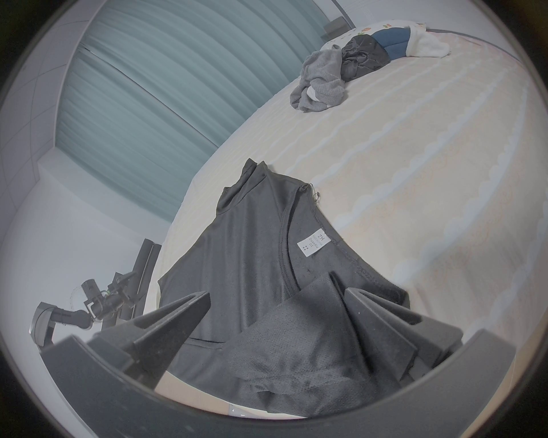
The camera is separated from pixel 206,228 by 374 millimetres.
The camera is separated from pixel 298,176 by 238 millimetres.
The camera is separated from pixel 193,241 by 434 millimetres.
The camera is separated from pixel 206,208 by 512 millimetres.
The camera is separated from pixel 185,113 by 1169 millimetres.
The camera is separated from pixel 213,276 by 254 millimetres.
